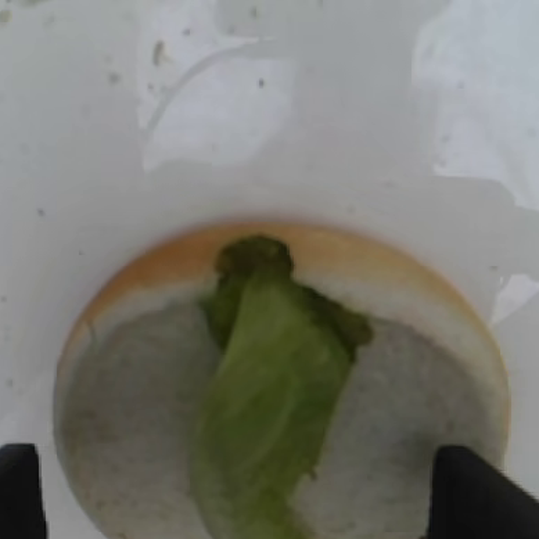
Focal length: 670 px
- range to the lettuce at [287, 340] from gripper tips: 3 cm.
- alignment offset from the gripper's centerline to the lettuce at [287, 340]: 1 cm to the right; 3 cm up.
